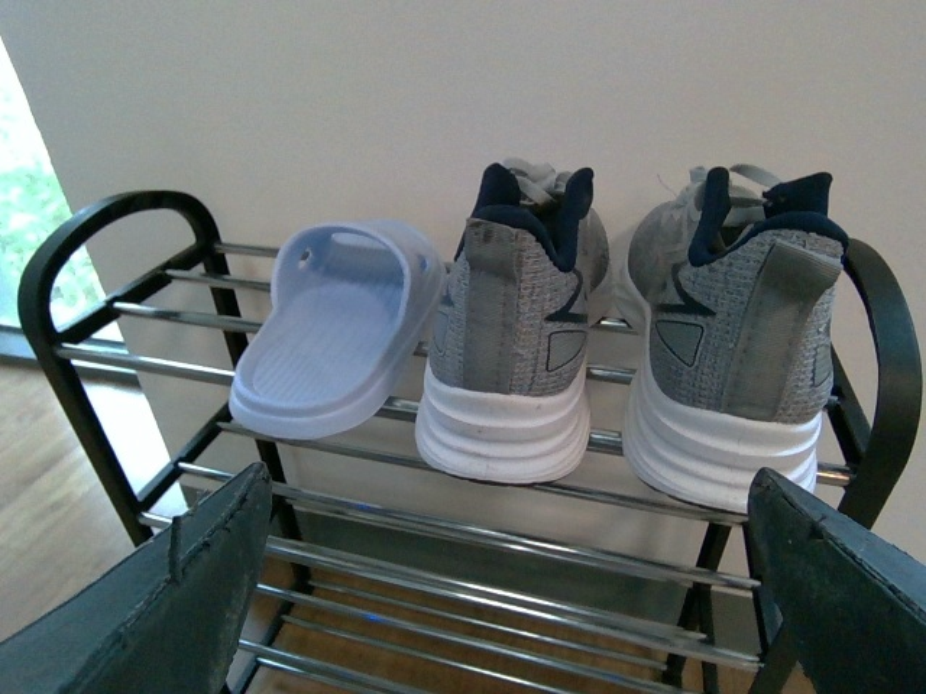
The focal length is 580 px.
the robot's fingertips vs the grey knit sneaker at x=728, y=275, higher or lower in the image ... Lower.
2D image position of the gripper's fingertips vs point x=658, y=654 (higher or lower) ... Higher.
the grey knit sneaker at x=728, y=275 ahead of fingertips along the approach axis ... 117 mm.
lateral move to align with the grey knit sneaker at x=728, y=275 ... Right: 87 mm.
